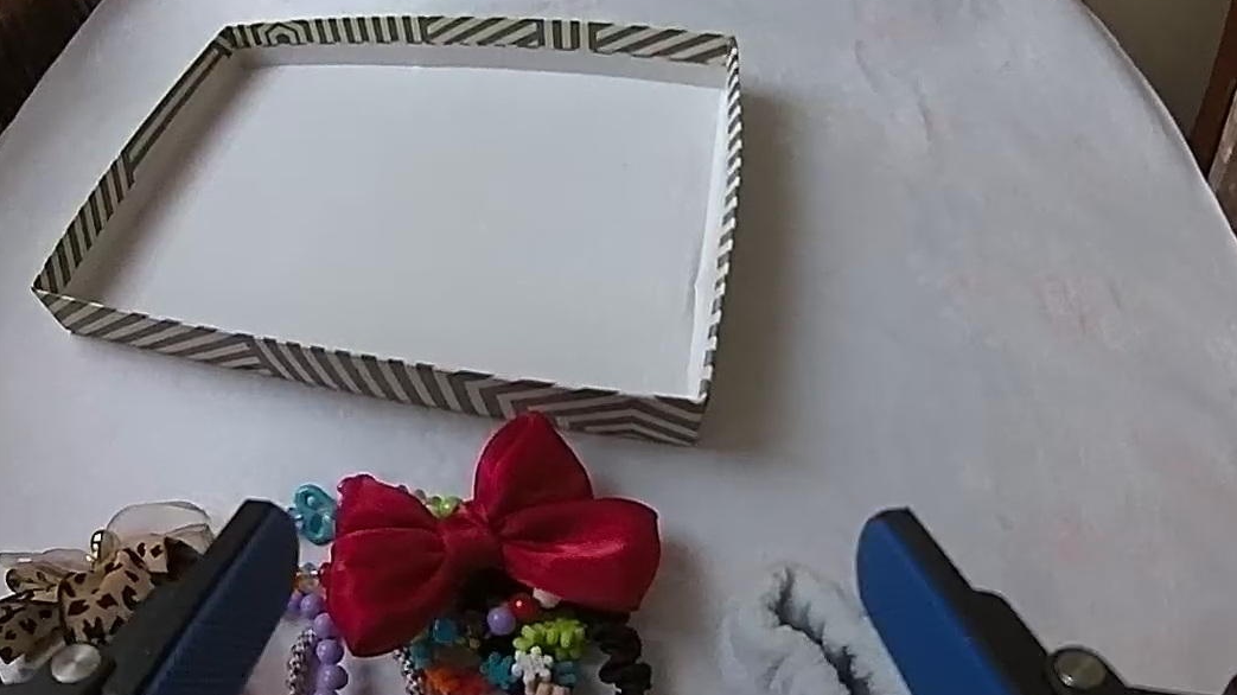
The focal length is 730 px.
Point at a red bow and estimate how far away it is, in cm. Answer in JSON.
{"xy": [533, 517], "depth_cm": 23.2}
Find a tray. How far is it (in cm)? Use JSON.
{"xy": [486, 218], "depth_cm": 34.5}
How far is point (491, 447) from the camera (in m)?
0.246
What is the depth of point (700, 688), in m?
0.217
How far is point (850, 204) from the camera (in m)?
0.340
